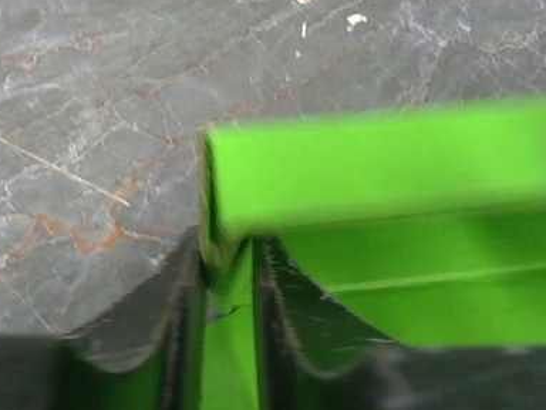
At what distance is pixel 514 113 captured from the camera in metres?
0.125

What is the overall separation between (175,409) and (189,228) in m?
0.124

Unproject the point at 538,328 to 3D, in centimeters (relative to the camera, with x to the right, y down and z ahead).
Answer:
(8.2, 3.8, 18.1)

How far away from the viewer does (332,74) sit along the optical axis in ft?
0.722

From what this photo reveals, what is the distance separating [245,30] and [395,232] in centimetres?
10.3

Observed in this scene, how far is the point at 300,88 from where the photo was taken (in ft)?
0.709

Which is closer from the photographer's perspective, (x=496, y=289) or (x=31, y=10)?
(x=496, y=289)

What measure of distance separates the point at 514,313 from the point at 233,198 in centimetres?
11.4

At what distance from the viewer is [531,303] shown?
18.3 centimetres

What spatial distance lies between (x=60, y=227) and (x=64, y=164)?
2.4 centimetres

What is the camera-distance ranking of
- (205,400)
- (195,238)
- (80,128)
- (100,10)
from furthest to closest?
1. (100,10)
2. (80,128)
3. (205,400)
4. (195,238)

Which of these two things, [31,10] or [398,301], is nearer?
[398,301]

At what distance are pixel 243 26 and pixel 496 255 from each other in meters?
0.130

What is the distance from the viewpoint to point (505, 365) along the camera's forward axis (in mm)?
34

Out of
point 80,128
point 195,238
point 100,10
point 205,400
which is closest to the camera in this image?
point 195,238

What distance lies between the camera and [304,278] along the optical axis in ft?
0.358

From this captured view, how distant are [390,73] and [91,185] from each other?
12.3cm

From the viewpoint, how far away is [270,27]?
22.7 cm

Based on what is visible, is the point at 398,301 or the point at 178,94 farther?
the point at 178,94

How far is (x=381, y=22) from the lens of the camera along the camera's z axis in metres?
0.233

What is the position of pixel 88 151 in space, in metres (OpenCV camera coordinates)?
(-0.067, -0.019, 0.198)

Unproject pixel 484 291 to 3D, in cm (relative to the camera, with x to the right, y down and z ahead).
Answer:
(6.7, 2.7, 18.3)

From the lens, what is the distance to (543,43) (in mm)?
234
